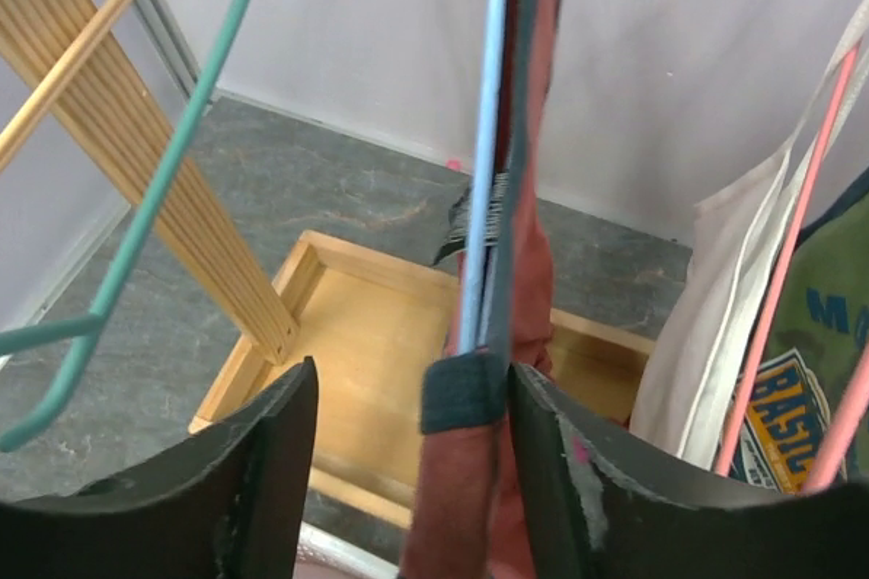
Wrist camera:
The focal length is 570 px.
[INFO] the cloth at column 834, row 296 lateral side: Right.
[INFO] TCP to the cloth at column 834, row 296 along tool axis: 14.1 centimeters.
